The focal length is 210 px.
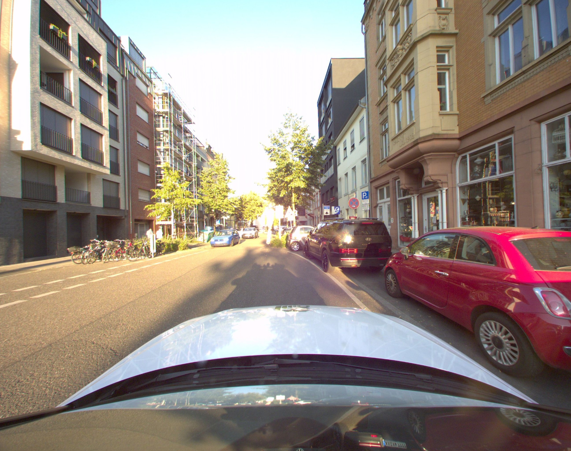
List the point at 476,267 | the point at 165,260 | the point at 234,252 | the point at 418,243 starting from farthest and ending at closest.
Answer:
the point at 234,252 > the point at 165,260 > the point at 418,243 > the point at 476,267

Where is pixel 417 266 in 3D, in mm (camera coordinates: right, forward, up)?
(2183, 3645, -705)

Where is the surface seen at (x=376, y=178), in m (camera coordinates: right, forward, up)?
(5.62, 13.87, 2.92)

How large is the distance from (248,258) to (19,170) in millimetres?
13092

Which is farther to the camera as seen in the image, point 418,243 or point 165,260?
point 165,260

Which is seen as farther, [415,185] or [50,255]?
[50,255]

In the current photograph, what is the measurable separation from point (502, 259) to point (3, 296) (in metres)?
10.4

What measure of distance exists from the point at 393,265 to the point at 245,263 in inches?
236

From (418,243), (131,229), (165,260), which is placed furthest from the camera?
(131,229)

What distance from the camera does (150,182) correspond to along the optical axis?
2280 cm

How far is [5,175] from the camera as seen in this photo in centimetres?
1068

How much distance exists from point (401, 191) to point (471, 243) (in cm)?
972

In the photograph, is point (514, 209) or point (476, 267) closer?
point (476, 267)

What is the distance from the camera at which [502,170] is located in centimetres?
642

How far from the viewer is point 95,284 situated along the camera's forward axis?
6267 mm

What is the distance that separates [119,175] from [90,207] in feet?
13.6

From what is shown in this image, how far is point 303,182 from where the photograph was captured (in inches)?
663

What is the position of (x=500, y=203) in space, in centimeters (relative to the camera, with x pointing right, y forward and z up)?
(691, 700, 68)

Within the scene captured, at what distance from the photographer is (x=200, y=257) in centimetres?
1099

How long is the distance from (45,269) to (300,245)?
12.3 meters

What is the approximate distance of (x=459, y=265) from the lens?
284 centimetres

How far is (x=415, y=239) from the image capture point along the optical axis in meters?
3.98

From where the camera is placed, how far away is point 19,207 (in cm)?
1122
